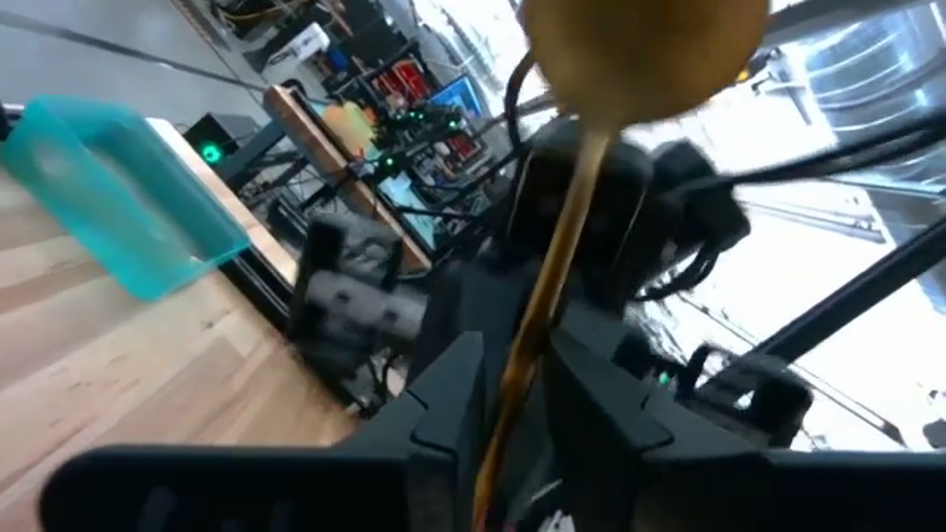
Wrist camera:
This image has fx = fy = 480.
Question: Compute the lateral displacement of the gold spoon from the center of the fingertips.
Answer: Best guess: 1.5 cm to the right.

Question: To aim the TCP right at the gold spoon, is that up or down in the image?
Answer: I'd say up.

